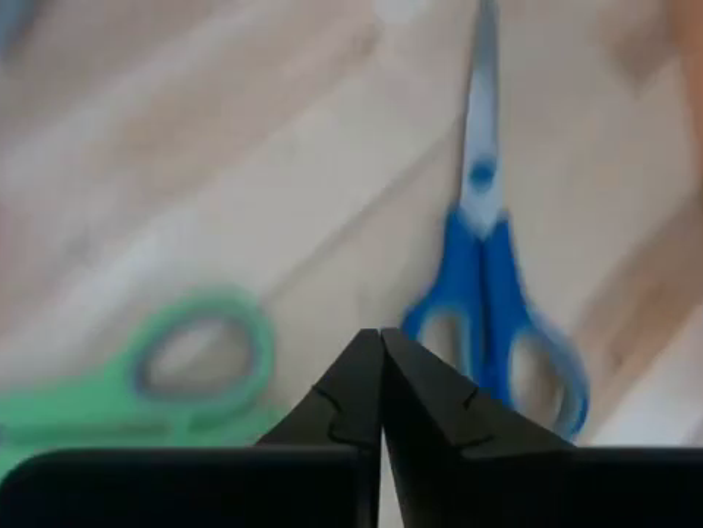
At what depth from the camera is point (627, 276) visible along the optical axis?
0.693ft

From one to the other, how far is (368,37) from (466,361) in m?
0.133

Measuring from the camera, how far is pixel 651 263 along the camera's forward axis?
0.215m

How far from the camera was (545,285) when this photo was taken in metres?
0.200

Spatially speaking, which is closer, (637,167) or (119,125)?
(119,125)

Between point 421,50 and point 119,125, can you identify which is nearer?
point 119,125

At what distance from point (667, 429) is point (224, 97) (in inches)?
9.08

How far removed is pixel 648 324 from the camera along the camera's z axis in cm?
21.1

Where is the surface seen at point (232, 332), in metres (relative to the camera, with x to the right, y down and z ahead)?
(-0.042, 0.024, 0.164)

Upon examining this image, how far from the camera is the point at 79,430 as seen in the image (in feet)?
0.472

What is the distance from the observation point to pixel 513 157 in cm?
20.2

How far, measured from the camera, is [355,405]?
0.069 m

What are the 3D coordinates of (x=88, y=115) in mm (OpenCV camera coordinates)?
(-90, -51, 160)

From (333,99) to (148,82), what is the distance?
0.220 ft

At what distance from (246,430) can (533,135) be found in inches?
6.55

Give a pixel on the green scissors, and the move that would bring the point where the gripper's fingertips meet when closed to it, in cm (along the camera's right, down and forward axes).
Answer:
[147,389], offset (-7.5, 2.1, 4.5)

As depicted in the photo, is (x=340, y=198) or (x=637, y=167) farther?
(x=637, y=167)

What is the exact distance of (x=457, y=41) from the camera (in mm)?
201
